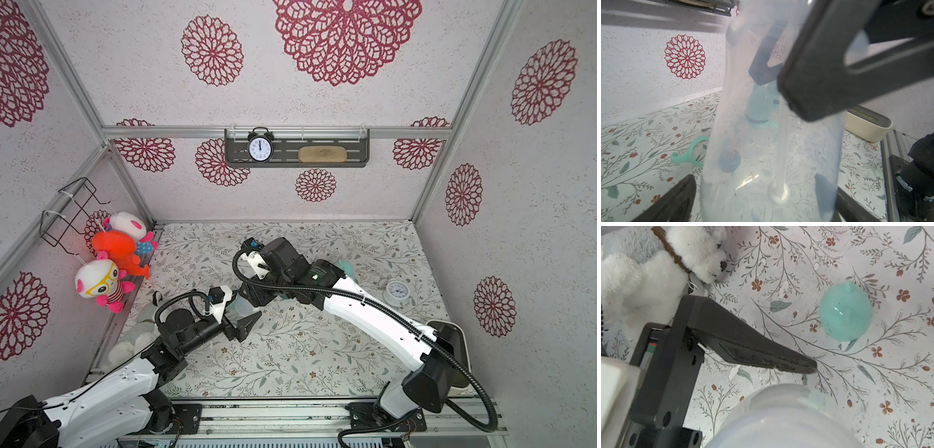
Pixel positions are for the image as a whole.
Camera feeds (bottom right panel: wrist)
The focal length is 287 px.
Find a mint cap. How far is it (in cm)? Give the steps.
Pixel: (845, 316)
Endpoints: (832, 337), (858, 286)
Size in the image = √((858 - 832)² + (337 - 286)²) = 57 px
Actual size ≈ 6.7 cm
Distance from the camera = focal length × actual size / size in the image = 287 × 6.7 / 57 = 33.7 cm
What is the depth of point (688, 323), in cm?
16.1
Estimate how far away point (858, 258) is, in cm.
41.1
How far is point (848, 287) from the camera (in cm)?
34.4
